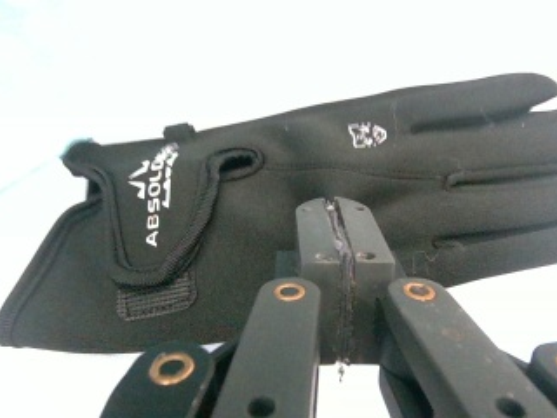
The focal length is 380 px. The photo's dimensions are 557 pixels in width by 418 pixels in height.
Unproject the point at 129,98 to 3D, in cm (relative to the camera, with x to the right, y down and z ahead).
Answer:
(-7.0, -5.2, 18.2)

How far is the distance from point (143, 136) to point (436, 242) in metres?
0.131

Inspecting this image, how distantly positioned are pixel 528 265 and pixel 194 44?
178mm

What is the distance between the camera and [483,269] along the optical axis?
12.0 centimetres

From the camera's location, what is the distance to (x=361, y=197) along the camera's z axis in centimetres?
13.0

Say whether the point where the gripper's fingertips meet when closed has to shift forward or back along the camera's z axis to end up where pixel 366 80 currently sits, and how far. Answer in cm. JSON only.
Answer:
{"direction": "forward", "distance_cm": 6.6}

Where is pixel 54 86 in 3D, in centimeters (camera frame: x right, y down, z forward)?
(-10.9, -6.0, 18.9)

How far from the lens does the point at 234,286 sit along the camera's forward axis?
12.3 cm

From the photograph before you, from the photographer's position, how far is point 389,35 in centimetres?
19.0

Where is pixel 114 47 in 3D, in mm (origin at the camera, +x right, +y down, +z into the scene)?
(-84, -83, 197)

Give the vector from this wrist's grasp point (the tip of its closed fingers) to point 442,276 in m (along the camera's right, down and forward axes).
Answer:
(0.039, 0.015, 0.007)

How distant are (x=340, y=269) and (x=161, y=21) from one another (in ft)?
0.604

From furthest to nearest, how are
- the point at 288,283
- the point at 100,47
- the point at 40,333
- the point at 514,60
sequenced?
1. the point at 100,47
2. the point at 514,60
3. the point at 40,333
4. the point at 288,283

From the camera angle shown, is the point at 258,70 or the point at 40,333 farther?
the point at 258,70

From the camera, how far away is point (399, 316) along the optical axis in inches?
2.53

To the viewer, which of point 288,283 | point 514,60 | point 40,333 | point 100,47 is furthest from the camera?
point 100,47

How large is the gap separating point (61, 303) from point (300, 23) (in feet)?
0.553

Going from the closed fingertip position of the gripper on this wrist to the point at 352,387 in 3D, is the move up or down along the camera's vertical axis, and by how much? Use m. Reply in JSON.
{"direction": "down", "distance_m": 0.042}

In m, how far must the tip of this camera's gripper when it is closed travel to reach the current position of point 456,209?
0.050

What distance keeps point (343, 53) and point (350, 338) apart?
0.152 meters

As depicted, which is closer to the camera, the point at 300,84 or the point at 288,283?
the point at 288,283

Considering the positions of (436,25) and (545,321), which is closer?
(545,321)

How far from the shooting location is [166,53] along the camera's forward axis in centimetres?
19.3

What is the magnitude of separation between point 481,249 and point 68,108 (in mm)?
186

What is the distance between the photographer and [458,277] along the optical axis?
0.119m

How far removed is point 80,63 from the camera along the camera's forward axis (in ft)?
0.636

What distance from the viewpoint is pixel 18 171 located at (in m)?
0.169
